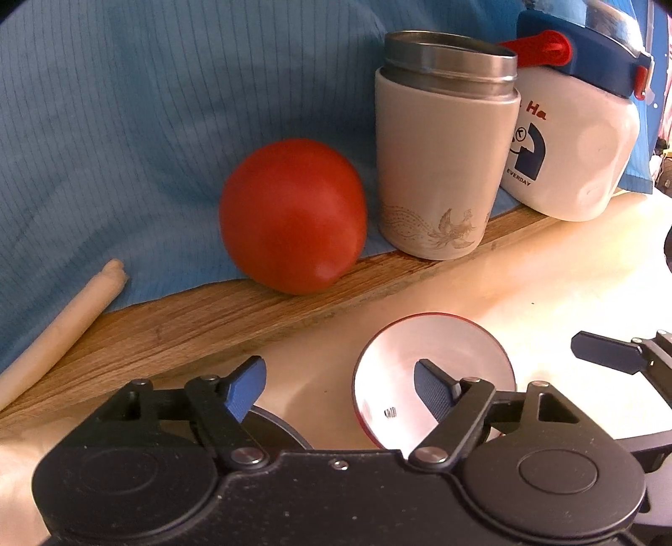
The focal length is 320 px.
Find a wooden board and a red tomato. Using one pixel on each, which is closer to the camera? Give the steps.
Wooden board: pixel (209, 318), depth ≈ 15.2 cm
Red tomato: pixel (291, 219), depth ≈ 12.3 cm
Compare the depths: 12.3 < 15.2
Answer: red tomato
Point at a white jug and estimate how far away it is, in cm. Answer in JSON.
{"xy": [579, 147], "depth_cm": 13.0}
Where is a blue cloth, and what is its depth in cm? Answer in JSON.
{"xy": [125, 125], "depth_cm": 11.3}
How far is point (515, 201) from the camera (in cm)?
19.1
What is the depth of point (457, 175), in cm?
12.4
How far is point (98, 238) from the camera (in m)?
0.143
